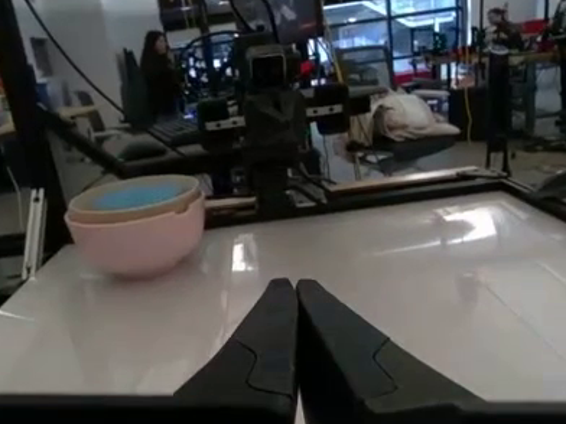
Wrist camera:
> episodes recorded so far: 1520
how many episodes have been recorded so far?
1520 episodes
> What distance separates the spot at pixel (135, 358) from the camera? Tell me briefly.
It's about 0.41 m away.
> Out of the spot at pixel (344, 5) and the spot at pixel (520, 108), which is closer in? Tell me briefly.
It's the spot at pixel (520, 108).
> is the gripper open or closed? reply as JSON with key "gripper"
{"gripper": "closed"}
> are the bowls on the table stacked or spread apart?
Stacked together
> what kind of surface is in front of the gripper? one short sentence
It's a glossy white tabletop.
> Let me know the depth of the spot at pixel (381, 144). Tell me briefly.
2.65 m from the camera.
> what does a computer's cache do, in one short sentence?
It keeps frequently used data close by so it can be accessed faster.
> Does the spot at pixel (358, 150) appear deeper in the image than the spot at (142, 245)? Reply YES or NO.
YES
